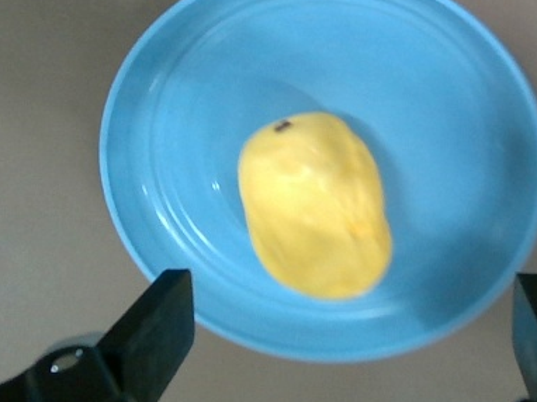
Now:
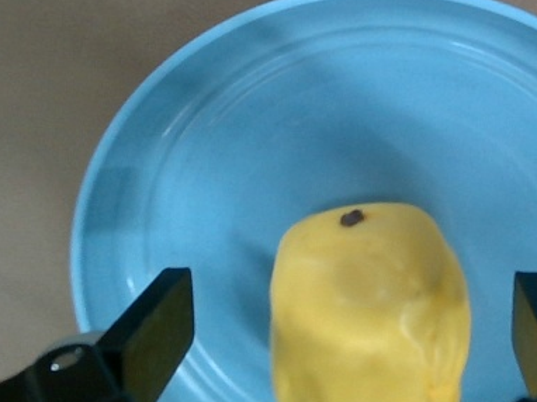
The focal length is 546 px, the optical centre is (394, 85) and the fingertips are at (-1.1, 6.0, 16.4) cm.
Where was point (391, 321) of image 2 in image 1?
[314, 185]
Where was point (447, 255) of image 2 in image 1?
[352, 141]
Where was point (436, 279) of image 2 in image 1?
[342, 155]
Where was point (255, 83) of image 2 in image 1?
[212, 41]
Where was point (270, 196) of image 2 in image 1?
[234, 122]
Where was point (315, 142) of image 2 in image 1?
[260, 80]
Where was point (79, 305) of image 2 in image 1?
[113, 214]
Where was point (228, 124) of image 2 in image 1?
[197, 74]
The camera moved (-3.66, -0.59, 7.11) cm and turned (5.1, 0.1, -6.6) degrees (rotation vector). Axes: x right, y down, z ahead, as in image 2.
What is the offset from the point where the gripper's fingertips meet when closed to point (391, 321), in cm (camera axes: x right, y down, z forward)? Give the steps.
In image 1: (314, 185)
Lens distortion: small
Without the rotation = (314, 185) rotated by (-5.1, -0.1, 6.6) degrees = (297, 226)
Disparity in y = 226 - 321 = -95 px
Pixels from centre = 226 - 85 = 141 px
Depth = (focal length * move down - pixels from centre * move ahead) / disparity = (546 * (-0.59) - 141 * 7.11) / (-95) = (-322.14 - 1002.51) / (-95) = -1324.65 / (-95) = 13.9 cm
Right of the camera = (x - centre x) * depth / focal length = (391 - 394) * 13.9 / 546 = -0.1 cm
Down from the camera = (y - centre y) * depth / focal length = (321 - 85) * 13.9 / 546 = 6.0 cm
From the fingertips = (right, down, depth) - fingertips = (-0.1, 6.0, 13.9) - (-1.1, 6.0, 16.4) = (1.0, 0.0, -2.5) cm
Is that point where the fingertips would close? yes
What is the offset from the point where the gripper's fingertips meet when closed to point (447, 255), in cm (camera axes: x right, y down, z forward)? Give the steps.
In image 1: (352, 141)
Lens distortion: small
Without the rotation = (352, 141) rotated by (-5.1, -0.1, 6.6) degrees = (341, 185)
Disparity in x = 341 - 447 = -106 px
Pixels from centre = 341 - 394 = -53 px
Depth = (focal length * move right - pixels from centre * move ahead) / disparity = (546 * (-3.66) - (-53) * 7.11) / (-106) = (-1998.36 - (-376.83)) / (-106) = -1621.53 / (-106) = 15.3 cm
Right of the camera = (x - centre x) * depth / focal length = (447 - 394) * 15.3 / 546 = 1.5 cm
Down from the camera = (y - centre y) * depth / focal length = (255 - 85) * 15.3 / 546 = 4.8 cm
From the fingertips = (right, down, depth) - fingertips = (1.5, 4.8, 15.3) - (-1.1, 6.0, 16.4) = (2.6, -1.2, -1.1) cm
Is that point where the fingertips would close? maybe
